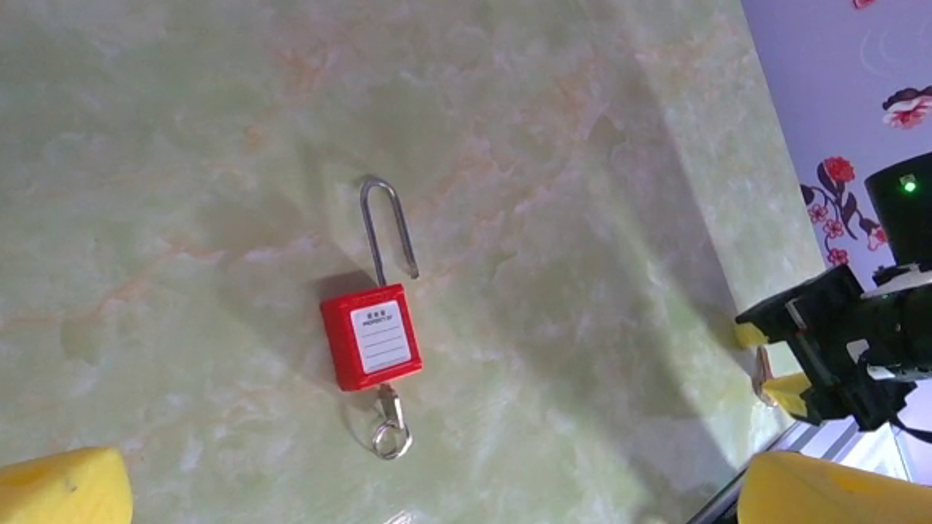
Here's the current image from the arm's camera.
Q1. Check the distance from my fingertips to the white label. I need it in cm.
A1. 20.7 cm

